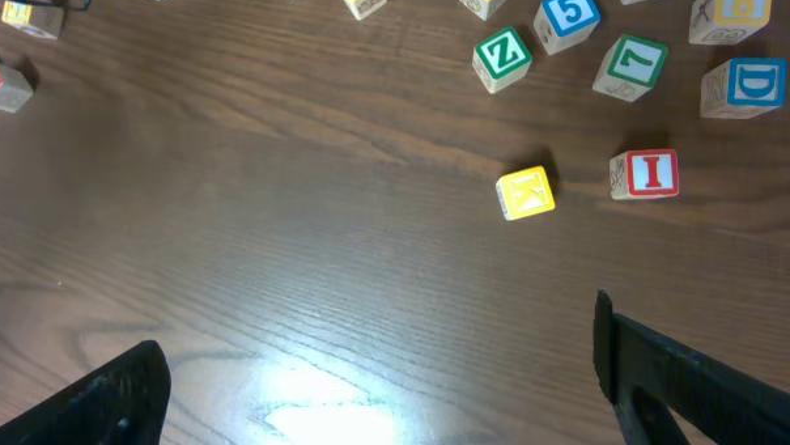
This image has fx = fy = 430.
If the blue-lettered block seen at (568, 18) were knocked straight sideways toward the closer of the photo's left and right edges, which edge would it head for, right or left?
Right.
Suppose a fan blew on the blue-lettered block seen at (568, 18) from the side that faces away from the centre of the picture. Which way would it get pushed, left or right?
Left.
